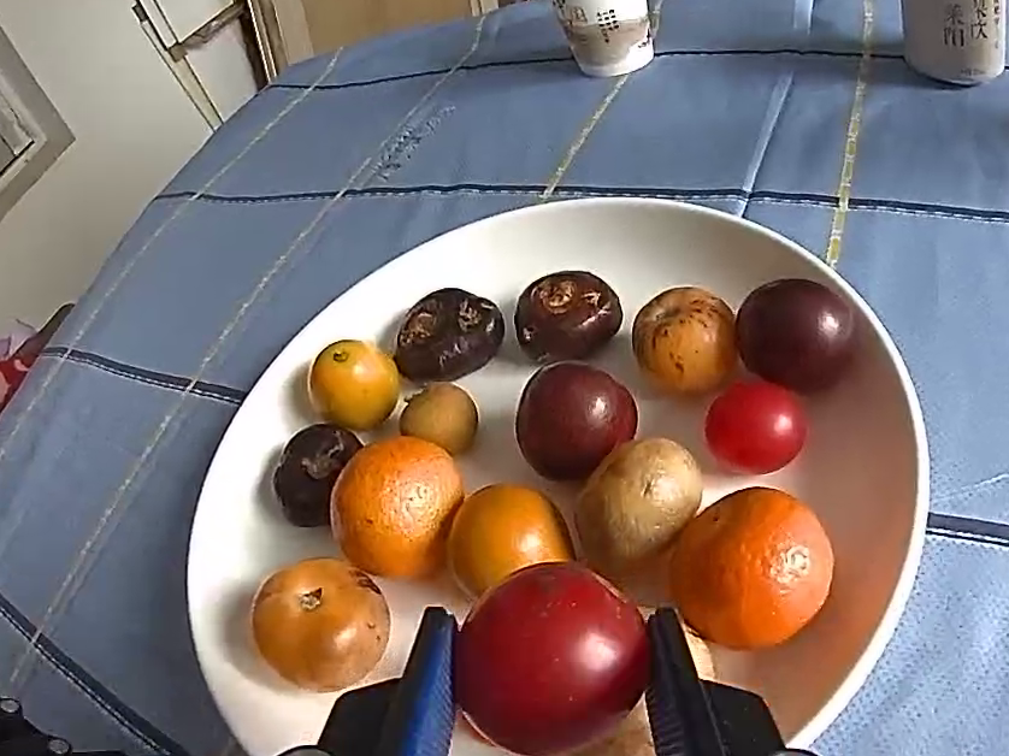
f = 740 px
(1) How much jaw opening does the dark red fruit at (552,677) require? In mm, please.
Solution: About 28 mm.
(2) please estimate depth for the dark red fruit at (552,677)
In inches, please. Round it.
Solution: About 4 in.
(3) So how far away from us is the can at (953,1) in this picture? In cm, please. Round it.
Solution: About 31 cm.
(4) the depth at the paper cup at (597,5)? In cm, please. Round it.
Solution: About 41 cm.
